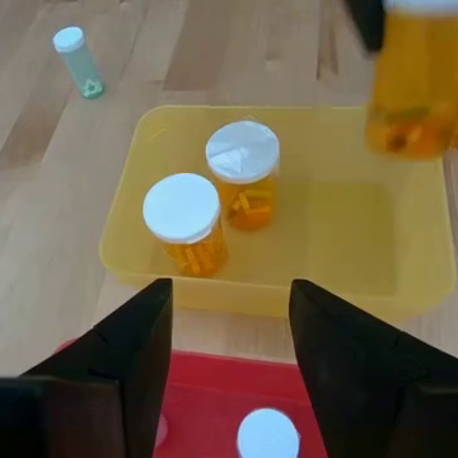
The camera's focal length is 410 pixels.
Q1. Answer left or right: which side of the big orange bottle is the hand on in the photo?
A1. Left

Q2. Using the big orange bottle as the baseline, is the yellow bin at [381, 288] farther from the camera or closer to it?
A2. Farther

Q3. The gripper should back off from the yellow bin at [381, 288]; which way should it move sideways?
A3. Left

